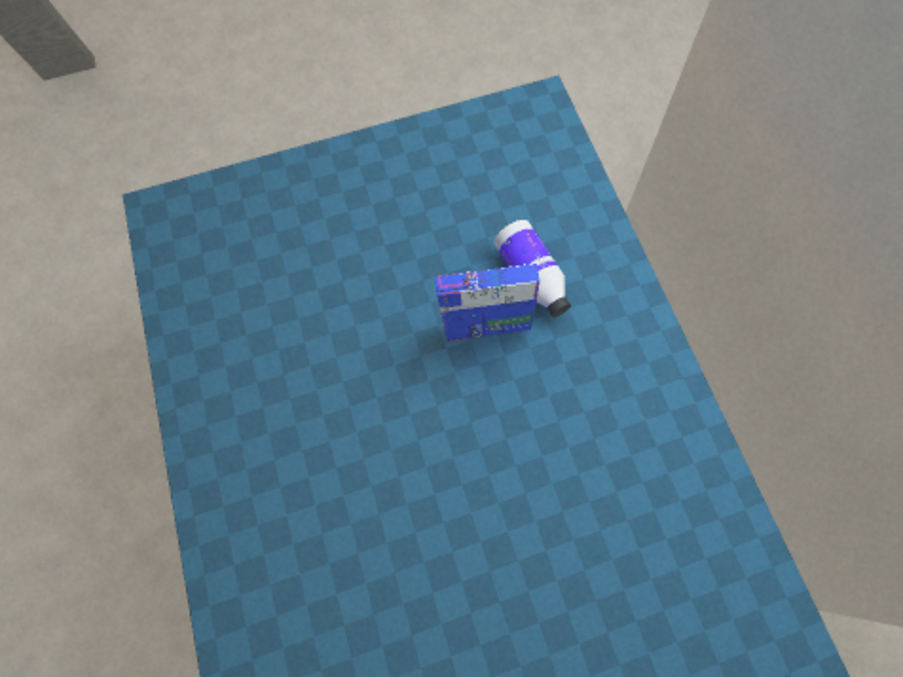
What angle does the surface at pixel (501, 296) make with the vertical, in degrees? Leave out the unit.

1

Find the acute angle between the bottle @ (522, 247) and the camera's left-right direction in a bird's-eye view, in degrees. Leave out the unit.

62

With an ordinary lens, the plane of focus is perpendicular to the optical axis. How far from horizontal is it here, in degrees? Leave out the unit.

21

